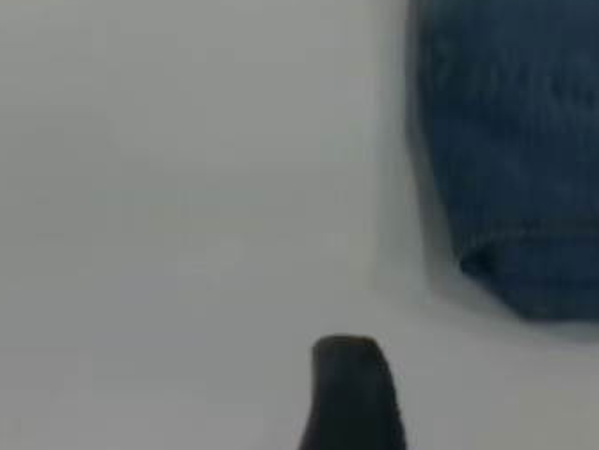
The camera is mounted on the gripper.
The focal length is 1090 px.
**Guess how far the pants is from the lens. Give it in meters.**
0.454 m

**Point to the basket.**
Not in frame

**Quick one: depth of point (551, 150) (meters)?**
0.432 m

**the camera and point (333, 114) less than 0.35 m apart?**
Nope

